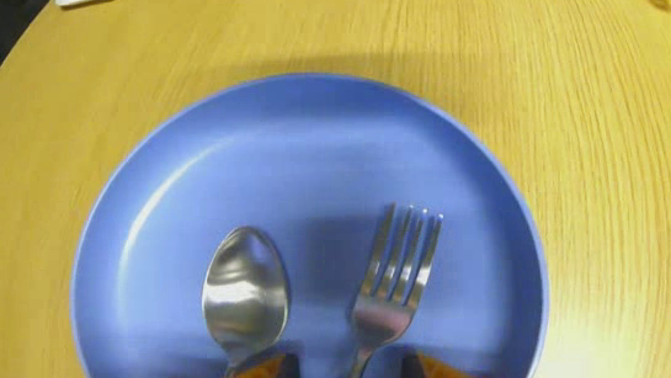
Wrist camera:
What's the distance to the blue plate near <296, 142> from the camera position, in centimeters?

roughly 19.1 centimeters

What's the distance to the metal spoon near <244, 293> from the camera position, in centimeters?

roughly 16.2 centimeters

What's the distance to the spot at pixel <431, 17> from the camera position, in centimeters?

roughly 22.2 centimeters

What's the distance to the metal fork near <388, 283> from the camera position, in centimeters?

roughly 15.4 centimeters

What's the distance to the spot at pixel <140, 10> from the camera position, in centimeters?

roughly 30.4 centimeters

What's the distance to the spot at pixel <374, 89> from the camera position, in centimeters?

roughly 16.9 centimeters

